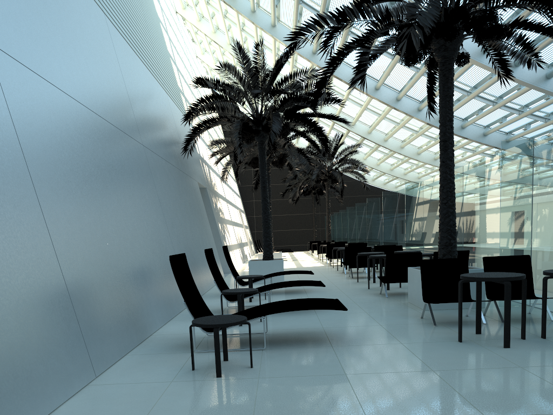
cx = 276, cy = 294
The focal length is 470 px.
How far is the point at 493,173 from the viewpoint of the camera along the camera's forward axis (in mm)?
8814

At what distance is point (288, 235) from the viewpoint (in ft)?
126

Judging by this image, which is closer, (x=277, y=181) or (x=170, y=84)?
(x=170, y=84)

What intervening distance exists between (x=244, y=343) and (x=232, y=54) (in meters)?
22.9

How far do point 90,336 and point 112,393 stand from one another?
2.87ft

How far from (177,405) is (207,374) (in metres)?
0.84

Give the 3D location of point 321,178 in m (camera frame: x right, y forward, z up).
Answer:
(2.51, 26.50, 6.59)

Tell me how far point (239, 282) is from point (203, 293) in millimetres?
1094

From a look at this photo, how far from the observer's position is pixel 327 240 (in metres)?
26.9

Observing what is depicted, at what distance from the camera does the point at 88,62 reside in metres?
7.18

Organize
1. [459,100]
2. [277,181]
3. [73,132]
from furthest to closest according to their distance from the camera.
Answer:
[277,181]
[459,100]
[73,132]

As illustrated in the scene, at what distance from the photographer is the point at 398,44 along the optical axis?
749 cm

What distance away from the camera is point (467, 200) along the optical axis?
32.9 feet

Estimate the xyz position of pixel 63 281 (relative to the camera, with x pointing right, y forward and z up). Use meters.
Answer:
(-2.05, 4.53, 0.13)

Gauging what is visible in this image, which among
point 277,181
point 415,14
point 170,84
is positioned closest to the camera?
point 415,14

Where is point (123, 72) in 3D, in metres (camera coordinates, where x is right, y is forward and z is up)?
(-3.01, 9.25, 4.38)

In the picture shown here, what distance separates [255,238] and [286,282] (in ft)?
98.1

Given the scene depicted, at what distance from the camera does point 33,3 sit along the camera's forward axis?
221 inches

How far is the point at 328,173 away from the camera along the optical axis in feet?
86.8

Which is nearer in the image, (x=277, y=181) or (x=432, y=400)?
(x=432, y=400)

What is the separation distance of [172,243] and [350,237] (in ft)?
53.2

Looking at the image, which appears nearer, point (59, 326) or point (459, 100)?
point (59, 326)

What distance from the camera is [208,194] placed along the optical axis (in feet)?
57.2
